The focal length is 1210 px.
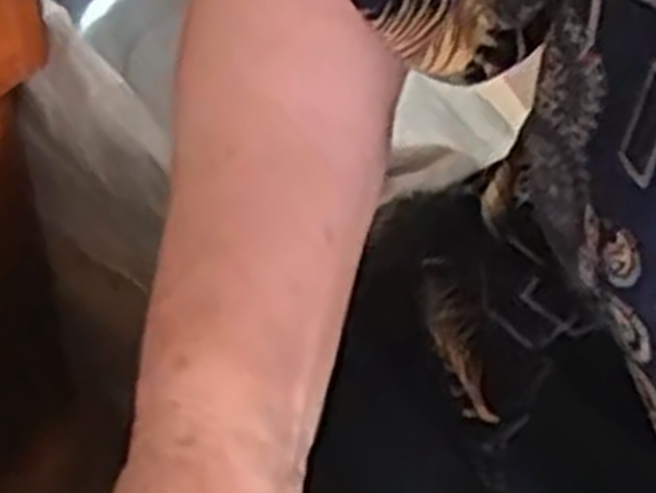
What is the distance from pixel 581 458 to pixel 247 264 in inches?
5.86

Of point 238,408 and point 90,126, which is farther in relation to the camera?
point 90,126

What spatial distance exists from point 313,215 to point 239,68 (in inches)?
2.03

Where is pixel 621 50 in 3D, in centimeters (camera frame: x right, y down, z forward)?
(7.4, -4.9, 30.7)

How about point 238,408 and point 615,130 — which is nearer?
point 238,408

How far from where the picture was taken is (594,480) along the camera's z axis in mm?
399

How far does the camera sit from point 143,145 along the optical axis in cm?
54.8

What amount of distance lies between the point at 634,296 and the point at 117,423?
714mm

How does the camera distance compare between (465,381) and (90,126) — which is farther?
(90,126)

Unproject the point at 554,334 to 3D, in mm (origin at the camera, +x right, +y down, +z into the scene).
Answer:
(75, 29, 413)

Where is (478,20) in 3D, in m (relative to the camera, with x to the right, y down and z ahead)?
(0.049, -0.073, 0.392)

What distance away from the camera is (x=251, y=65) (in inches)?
13.77

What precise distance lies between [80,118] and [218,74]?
245mm

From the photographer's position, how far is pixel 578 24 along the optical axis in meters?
0.315

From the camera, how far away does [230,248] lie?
0.314 meters

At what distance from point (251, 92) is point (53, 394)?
0.640 meters

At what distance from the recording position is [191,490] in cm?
26.9

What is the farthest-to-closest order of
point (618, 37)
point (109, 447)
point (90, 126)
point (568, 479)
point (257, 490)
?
point (109, 447) > point (90, 126) > point (568, 479) > point (618, 37) > point (257, 490)

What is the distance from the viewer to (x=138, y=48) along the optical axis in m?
0.751

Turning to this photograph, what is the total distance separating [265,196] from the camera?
32.3 centimetres

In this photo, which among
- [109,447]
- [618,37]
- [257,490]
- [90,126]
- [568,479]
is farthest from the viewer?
[109,447]

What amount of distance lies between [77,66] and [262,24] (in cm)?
23.9

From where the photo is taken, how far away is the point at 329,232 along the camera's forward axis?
0.337 meters
